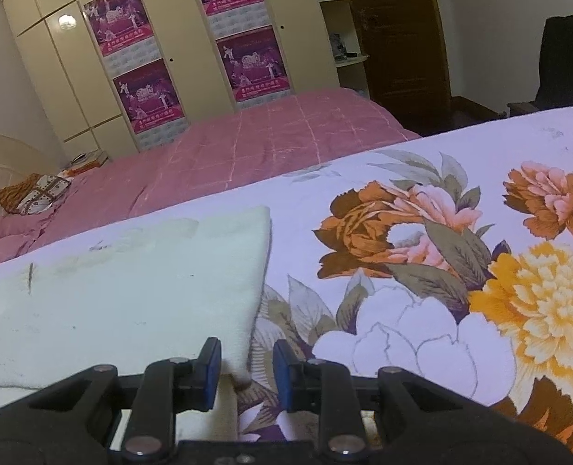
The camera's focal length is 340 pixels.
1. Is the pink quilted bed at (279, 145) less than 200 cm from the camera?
Yes.
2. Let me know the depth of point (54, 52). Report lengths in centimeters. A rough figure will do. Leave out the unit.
177
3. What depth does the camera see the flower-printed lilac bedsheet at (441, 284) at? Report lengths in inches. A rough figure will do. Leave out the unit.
7
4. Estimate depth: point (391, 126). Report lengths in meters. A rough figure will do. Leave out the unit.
1.16
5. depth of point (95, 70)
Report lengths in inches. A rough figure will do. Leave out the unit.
76
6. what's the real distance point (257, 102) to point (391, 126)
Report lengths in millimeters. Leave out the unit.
1339
